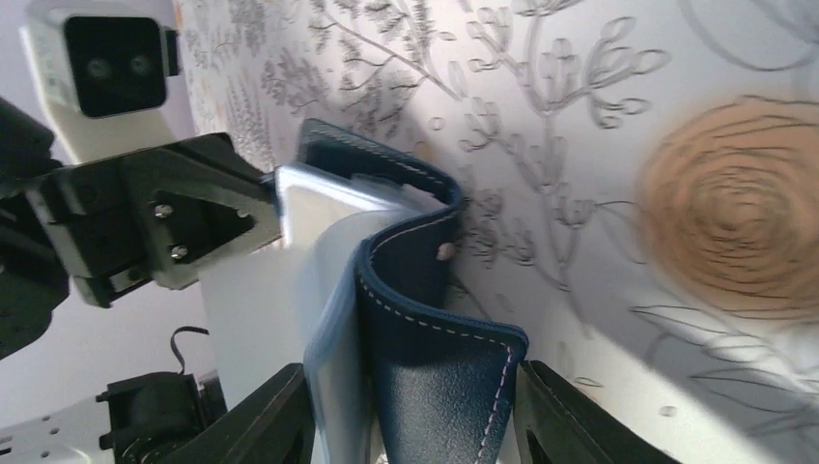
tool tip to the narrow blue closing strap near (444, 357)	0.9 centimetres
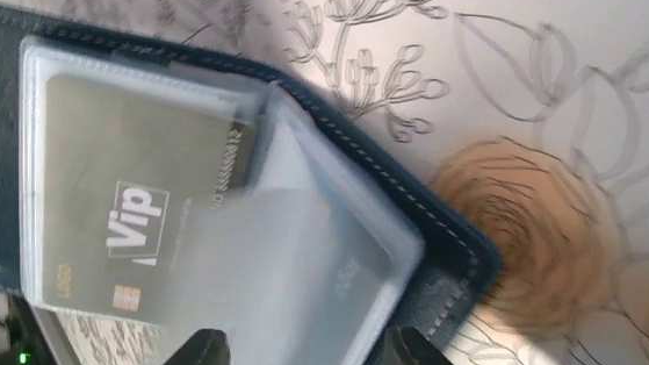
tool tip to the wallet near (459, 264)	3.6 centimetres
